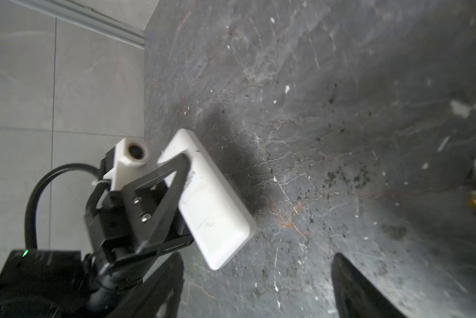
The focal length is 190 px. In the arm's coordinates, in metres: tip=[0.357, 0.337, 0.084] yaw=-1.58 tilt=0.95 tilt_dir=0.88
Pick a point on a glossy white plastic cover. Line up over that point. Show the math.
Glossy white plastic cover: pixel (220, 221)
Where the gripper would land: (325, 229)
Error right in the image ≈ -0.068 m
Error up in the image ≈ 0.002 m
Image right, in the arm's axes = (cos(yaw), sin(yaw)) = (cos(-1.58), sin(-1.58)) = (-0.009, -1.000)
Image up, in the arm's axes = (-sin(yaw), cos(yaw)) = (1.000, -0.009)
Move = error right × image right + error up × image up = -0.068 × (-0.009, -1.000) + 0.002 × (1.000, -0.009) = (0.003, 0.068) m
Goal = tip + move = (0.357, 0.337) + (0.003, 0.068) = (0.360, 0.405) m
Distance to move = √(0.003² + 0.068²) = 0.068 m
Already lined up (within 0.02 m)? 0.068 ≥ 0.02, so no
